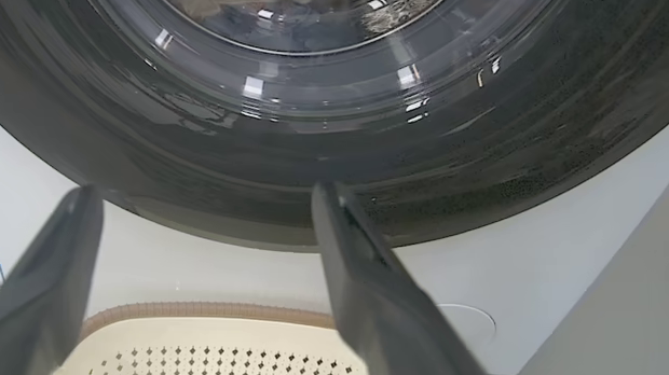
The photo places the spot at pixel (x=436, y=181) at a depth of 0.36m.
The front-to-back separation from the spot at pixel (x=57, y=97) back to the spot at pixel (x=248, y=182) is 0.06m.
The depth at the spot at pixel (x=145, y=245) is 0.42m.
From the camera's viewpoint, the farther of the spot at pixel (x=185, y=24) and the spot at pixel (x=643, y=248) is the spot at pixel (x=643, y=248).
